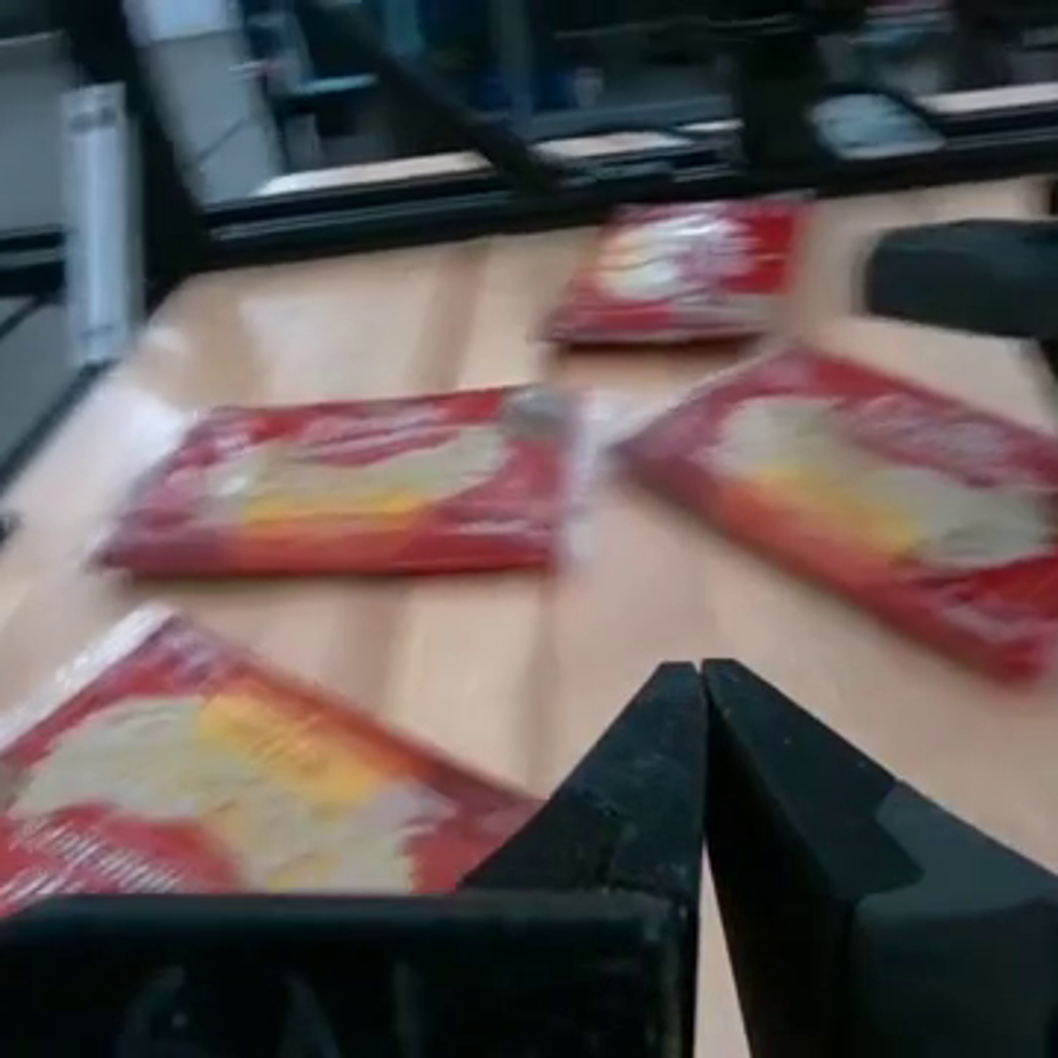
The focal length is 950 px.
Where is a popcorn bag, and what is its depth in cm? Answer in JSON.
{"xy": [686, 274], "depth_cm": 43.8}
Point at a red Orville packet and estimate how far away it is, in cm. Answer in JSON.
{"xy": [900, 495], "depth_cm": 31.2}
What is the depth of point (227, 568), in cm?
31.4
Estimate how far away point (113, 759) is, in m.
0.239
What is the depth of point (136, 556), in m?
0.317
